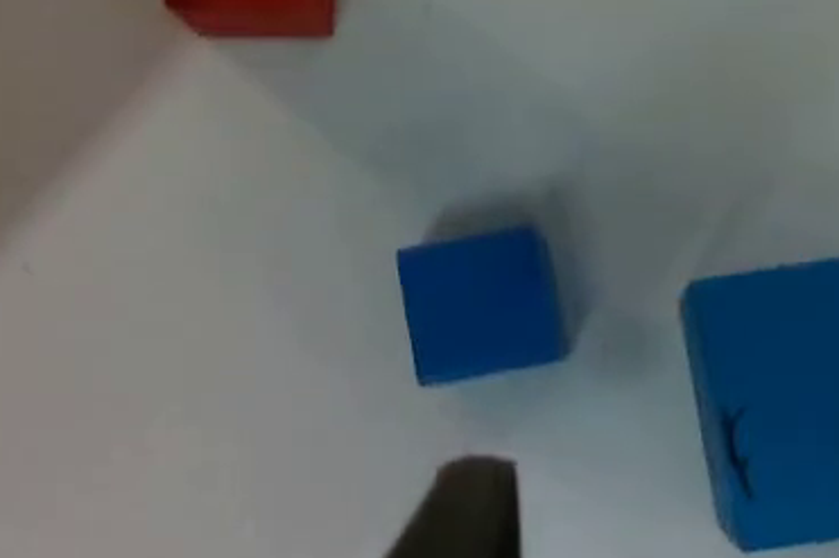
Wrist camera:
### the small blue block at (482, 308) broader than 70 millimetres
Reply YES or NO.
NO.

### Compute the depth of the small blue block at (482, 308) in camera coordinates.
Around 27.0 centimetres.

